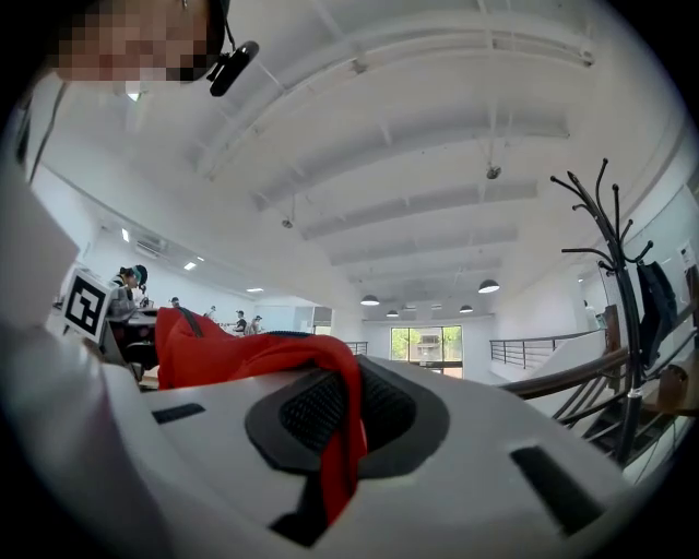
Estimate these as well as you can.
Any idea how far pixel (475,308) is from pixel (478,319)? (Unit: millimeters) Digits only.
787
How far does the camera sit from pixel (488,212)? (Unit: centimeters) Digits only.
282.2
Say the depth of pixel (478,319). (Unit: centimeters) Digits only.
622.1
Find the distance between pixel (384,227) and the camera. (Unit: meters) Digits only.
3.861
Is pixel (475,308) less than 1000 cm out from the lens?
Yes.
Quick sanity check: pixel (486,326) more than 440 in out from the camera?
No.
